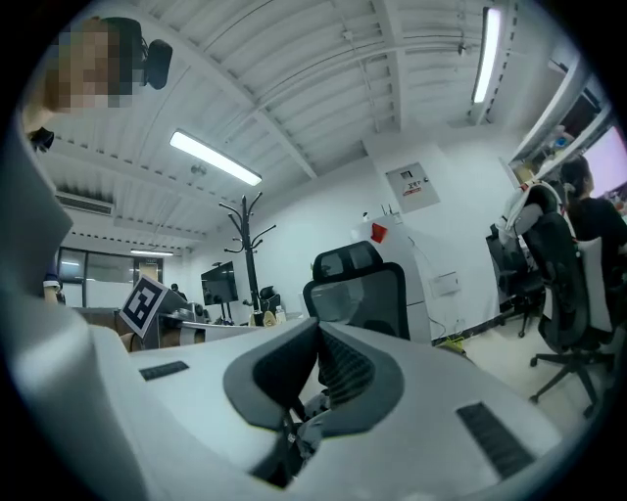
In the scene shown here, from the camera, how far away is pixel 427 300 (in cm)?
124.1

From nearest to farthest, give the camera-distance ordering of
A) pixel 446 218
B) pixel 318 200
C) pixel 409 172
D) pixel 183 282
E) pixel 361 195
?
pixel 446 218 → pixel 409 172 → pixel 361 195 → pixel 318 200 → pixel 183 282

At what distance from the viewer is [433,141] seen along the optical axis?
1.309 metres

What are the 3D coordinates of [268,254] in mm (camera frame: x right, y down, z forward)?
(-777, 106, 2440)

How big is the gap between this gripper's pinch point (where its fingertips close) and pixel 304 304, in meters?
1.022

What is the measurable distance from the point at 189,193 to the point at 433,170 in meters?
3.375

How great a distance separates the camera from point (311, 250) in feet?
6.893

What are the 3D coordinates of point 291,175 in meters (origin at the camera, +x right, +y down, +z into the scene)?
(-0.387, -1.221, 2.297)

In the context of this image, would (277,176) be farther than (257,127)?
Yes

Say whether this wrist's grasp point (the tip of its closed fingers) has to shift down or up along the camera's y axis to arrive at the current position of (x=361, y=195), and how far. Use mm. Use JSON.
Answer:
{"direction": "up", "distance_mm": 765}

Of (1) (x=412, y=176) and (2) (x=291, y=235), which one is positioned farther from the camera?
(2) (x=291, y=235)

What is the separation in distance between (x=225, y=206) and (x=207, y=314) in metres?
3.807

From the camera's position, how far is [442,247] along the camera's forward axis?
123.8 centimetres

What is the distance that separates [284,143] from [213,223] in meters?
2.736

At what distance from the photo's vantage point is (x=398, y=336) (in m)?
0.539

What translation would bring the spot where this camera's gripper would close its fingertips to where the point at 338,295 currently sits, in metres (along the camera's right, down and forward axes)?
(0.127, 0.181, 0.613)

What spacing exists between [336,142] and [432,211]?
1.544 meters

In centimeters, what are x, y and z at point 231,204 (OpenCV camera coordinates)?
(-159.7, -84.3, 256.3)

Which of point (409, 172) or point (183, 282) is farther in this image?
point (183, 282)

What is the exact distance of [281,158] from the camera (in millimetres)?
1898

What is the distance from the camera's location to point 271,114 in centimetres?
124.9

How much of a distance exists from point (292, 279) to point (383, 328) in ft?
5.701

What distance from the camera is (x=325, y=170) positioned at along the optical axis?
2.169m

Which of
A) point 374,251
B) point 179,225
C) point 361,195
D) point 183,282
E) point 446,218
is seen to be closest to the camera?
point 374,251

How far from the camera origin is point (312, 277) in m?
2.053

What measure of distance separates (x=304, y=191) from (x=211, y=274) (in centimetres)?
238.9

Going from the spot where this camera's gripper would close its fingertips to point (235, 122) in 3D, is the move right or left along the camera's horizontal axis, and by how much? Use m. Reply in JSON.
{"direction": "left", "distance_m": 0.863}
